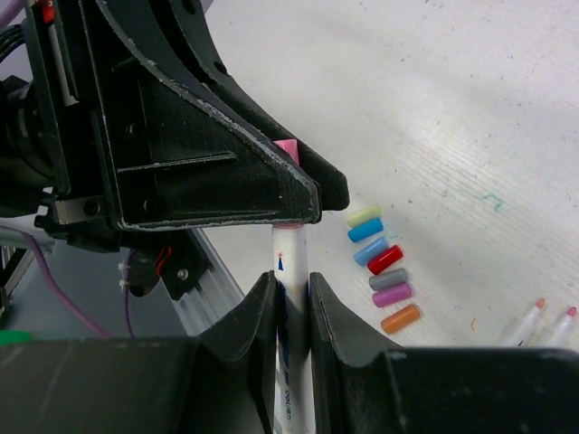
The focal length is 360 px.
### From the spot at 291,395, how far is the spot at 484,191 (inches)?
8.9 in

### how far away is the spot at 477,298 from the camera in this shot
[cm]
26.2 cm

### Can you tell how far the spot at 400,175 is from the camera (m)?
0.318 m

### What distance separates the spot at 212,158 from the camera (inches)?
4.8 in

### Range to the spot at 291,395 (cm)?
12.9 cm

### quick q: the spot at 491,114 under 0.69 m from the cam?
Yes

